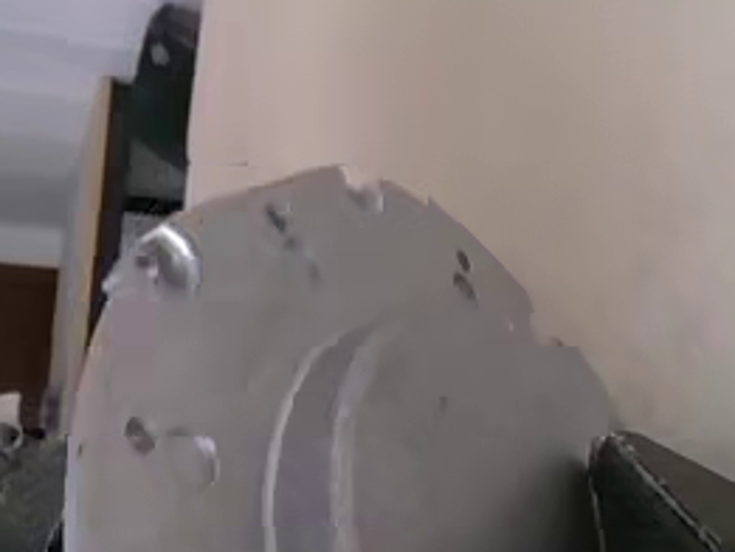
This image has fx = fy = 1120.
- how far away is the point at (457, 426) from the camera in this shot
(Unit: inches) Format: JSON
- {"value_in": 3.6}
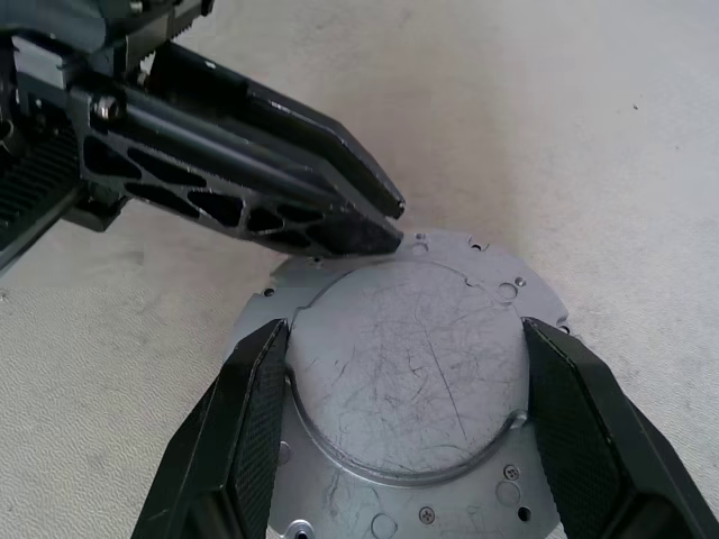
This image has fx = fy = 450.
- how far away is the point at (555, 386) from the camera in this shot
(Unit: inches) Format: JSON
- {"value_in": 3.3}
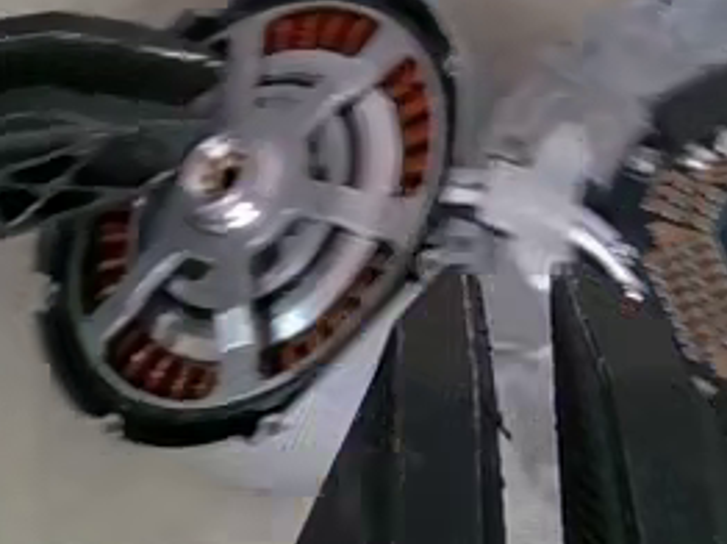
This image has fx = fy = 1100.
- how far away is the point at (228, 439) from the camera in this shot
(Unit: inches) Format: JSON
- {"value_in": 7.0}
